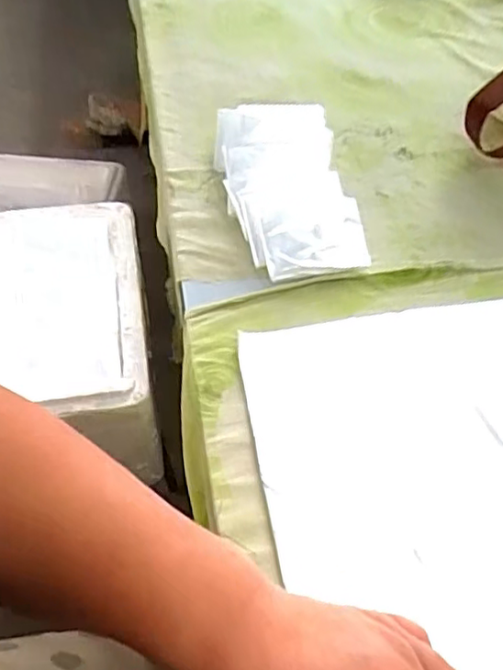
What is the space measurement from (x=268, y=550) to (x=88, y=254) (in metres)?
0.35

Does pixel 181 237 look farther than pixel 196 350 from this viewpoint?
Yes

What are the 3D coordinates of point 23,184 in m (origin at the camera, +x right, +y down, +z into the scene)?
(-0.478, -0.315, 1.346)

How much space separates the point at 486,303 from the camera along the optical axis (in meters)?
0.50

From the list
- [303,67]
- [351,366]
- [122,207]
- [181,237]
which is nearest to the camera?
[351,366]

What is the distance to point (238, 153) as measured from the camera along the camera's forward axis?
0.61 metres

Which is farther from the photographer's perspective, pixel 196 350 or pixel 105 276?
pixel 105 276

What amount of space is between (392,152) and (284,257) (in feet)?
0.74

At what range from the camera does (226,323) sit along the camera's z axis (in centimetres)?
49.4

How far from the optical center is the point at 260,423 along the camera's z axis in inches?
16.88

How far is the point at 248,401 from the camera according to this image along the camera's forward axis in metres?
0.44

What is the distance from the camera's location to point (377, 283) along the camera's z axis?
52.0cm

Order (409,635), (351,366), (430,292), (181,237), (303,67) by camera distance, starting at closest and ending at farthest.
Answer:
(409,635) < (351,366) < (430,292) < (181,237) < (303,67)

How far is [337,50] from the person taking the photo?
805 mm

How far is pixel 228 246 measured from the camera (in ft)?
1.83

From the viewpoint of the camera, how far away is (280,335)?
483 mm

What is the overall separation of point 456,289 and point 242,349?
0.19m

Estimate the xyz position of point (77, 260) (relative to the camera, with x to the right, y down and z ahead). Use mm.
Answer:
(-164, -70, 600)

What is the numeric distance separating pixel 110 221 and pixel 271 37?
34.8 cm

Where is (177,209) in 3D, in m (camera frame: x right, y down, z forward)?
(-0.069, -0.116, 0.593)

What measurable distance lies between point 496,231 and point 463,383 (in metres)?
0.18

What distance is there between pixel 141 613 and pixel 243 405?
0.600 feet

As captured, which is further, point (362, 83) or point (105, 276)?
point (362, 83)
